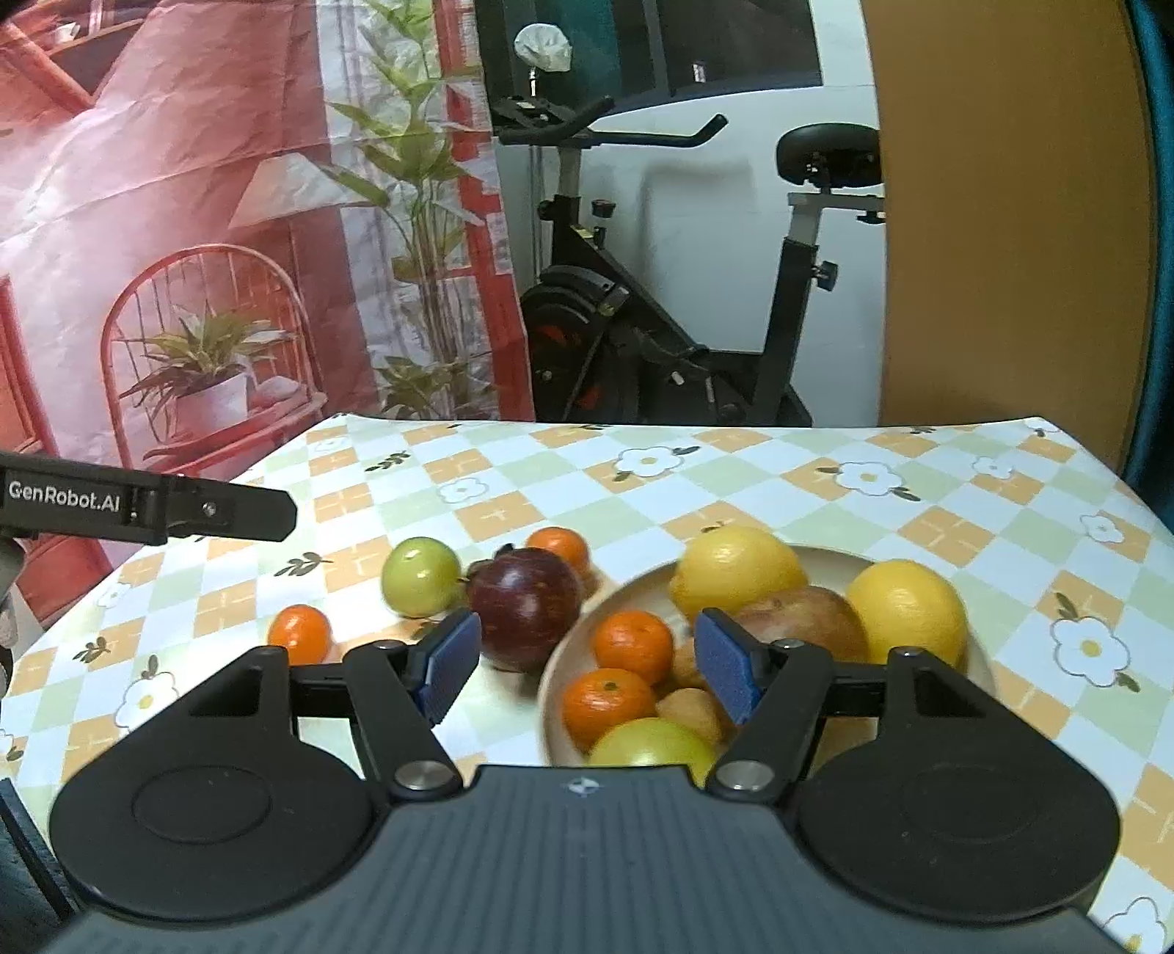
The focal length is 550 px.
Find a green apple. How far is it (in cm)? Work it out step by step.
Location: (420, 574)
Edges: (418, 536), (425, 619)
Apparent size = sqrt((425 - 418)**2 + (619 - 536)**2) = 83 px
Actual size ~ 4.7 cm
Distance = focal length * actual size / apparent size = 550 * 4.7 / 83 = 31.1 cm
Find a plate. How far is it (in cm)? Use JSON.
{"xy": [978, 664], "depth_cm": 18.5}
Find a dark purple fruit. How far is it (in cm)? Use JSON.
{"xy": [523, 607], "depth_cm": 24.0}
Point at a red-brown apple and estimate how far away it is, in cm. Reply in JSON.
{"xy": [807, 624], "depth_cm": 18.0}
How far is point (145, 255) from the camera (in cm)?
63.5
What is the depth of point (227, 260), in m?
0.753
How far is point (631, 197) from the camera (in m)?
1.348
